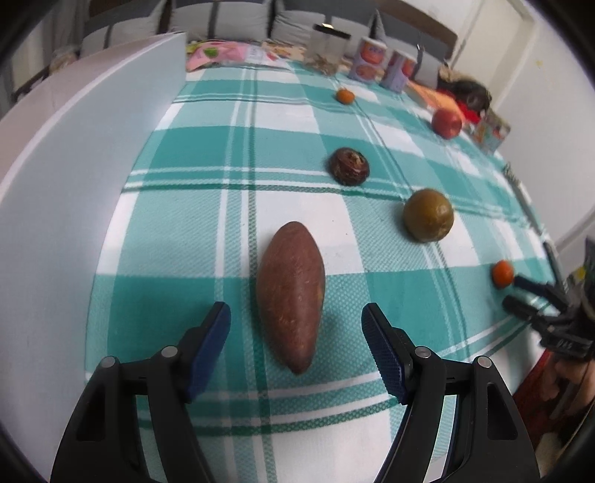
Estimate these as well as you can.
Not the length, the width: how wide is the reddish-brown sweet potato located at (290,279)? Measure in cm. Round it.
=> 4
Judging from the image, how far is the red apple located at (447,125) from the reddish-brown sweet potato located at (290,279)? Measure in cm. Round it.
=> 46
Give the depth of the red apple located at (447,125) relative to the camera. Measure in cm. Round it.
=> 33
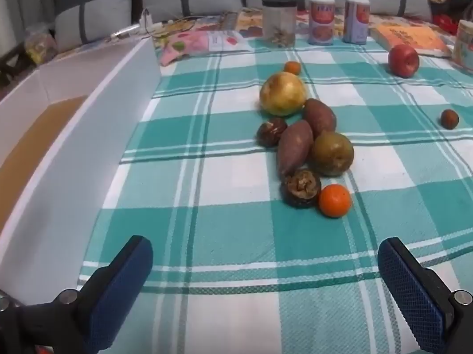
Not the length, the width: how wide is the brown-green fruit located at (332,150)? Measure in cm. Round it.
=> 5
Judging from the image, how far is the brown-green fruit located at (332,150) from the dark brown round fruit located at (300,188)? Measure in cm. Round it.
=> 6
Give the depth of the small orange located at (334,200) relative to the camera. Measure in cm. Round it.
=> 25
